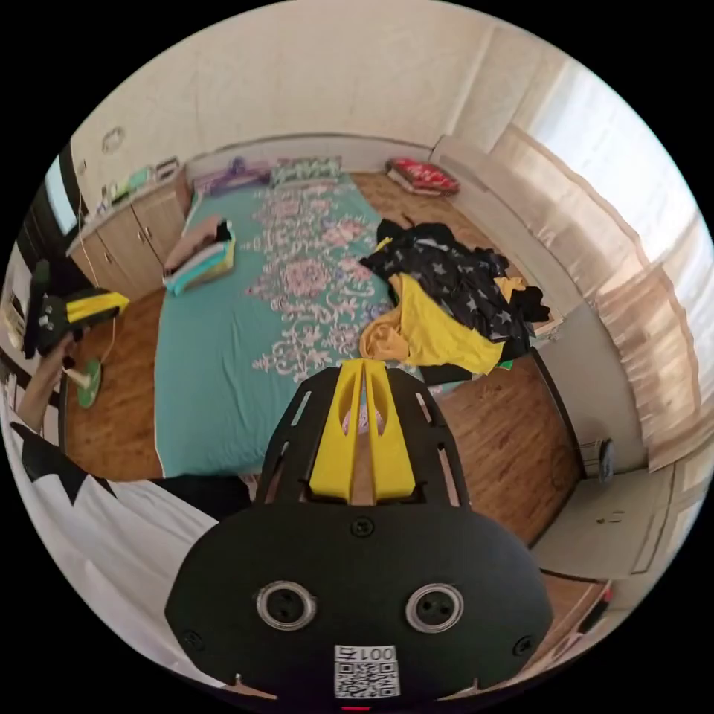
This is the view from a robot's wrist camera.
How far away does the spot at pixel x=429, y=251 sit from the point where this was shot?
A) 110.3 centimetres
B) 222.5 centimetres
A
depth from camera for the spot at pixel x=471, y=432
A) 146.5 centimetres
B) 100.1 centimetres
A
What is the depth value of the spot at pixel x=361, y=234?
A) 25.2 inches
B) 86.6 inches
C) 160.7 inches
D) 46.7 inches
D
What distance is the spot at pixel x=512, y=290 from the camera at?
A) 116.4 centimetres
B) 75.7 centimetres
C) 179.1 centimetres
A
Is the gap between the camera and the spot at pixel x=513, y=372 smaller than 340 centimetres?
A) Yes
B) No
A
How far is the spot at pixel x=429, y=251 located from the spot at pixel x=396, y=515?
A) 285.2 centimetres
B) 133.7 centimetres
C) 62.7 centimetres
B
